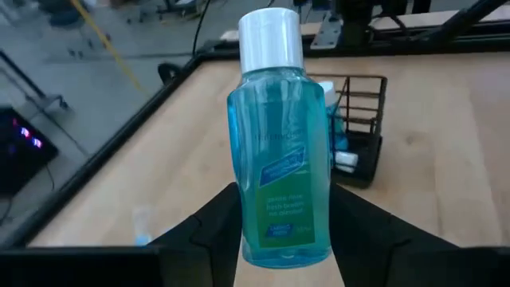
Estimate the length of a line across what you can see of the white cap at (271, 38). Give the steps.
True size ≈ 2.3 cm
Edges: (239, 41), (300, 36)
Apparent size = √((300 - 239)² + (41 - 36)²) = 61 px
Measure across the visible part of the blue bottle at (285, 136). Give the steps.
True size ≈ 3.5 cm
Edges: (231, 142), (327, 133)
Apparent size = √((327 - 231)² + (142 - 133)²) = 96 px
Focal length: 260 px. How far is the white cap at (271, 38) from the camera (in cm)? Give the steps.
Distance = focal length · true size / apparent size = 260 · 2.3 / 61 = 9.8 cm
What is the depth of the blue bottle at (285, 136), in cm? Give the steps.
Distance = focal length · true size / apparent size = 260 · 3.5 / 96 = 9.5 cm
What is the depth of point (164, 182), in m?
0.38
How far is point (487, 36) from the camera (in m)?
0.41
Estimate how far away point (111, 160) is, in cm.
44.8
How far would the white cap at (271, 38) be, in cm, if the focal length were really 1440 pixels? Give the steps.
Distance = focal length · true size / apparent size = 1440 · 2.3 / 61 = 54.3 cm
